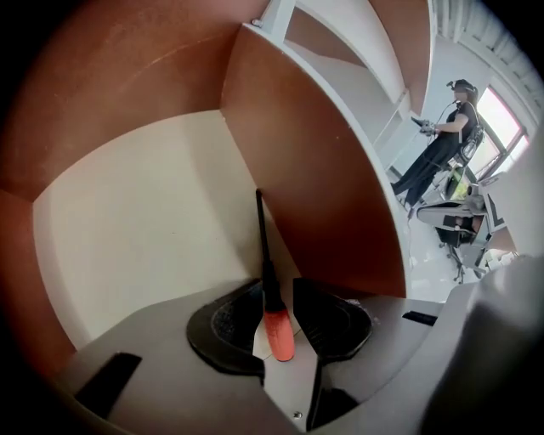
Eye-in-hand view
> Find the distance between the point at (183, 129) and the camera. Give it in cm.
9.4
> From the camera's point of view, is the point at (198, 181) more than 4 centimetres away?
yes
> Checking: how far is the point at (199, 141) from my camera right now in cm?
10.0
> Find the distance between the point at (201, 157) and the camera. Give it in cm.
9.9
